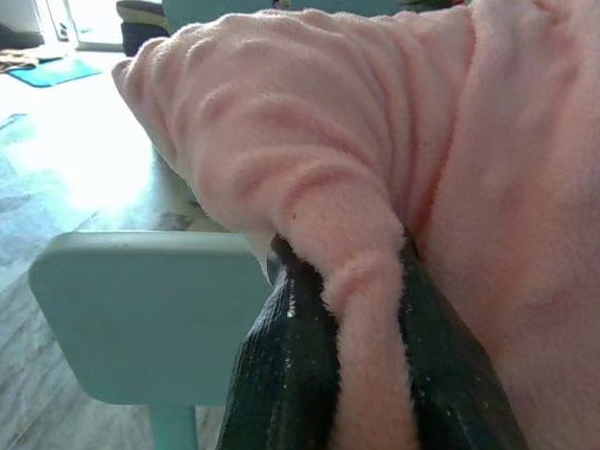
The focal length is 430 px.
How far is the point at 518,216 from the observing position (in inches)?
3.42

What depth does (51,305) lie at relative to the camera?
345mm

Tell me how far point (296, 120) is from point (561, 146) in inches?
2.27

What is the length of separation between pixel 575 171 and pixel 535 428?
49 millimetres

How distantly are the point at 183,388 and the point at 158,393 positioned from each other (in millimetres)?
24

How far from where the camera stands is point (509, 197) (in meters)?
0.090

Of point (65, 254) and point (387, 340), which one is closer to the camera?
point (387, 340)

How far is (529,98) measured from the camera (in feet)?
0.333

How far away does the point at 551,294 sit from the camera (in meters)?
0.077

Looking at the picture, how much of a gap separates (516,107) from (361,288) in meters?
0.071

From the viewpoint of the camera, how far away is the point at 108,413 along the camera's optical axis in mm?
872

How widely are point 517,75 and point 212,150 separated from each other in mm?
78

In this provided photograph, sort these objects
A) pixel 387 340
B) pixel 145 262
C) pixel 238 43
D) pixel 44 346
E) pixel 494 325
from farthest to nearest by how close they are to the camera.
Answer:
pixel 44 346, pixel 145 262, pixel 238 43, pixel 494 325, pixel 387 340

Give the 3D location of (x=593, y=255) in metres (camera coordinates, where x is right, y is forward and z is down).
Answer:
(0.054, 0.076, 0.006)

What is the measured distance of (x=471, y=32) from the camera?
0.118 m

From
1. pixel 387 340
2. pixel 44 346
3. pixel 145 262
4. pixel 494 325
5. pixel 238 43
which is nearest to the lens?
pixel 387 340

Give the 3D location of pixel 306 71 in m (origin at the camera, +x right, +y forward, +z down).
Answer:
(0.001, 0.096, -0.035)

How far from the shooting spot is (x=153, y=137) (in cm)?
13.2

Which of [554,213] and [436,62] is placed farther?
[436,62]

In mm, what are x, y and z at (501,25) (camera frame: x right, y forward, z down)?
(56, 114, -55)

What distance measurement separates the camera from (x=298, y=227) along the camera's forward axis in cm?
6.9

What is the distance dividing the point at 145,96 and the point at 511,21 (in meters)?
0.108

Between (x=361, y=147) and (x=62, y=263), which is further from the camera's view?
(x=62, y=263)
